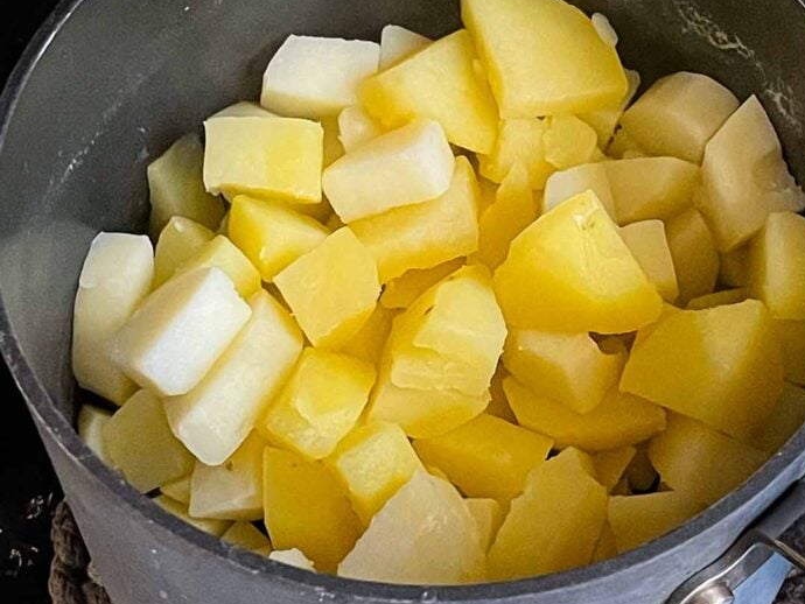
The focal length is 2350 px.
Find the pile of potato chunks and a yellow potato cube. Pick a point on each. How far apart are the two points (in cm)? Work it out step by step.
Pile of potato chunks: at (455, 302), depth ~ 51.0 cm
Yellow potato cube: at (107, 310), depth ~ 53.1 cm
Difference in the image plane ~ 7.8 cm
Depth difference = 53.1 - 51.0 = 2.1 cm
Distance = sqrt(difference in the image plane**2 + depth difference**2) = sqrt(7.8**2 + 2.1**2) = 8.1 cm
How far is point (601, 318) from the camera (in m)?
0.513
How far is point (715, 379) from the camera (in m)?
0.501
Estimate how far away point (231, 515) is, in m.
0.513
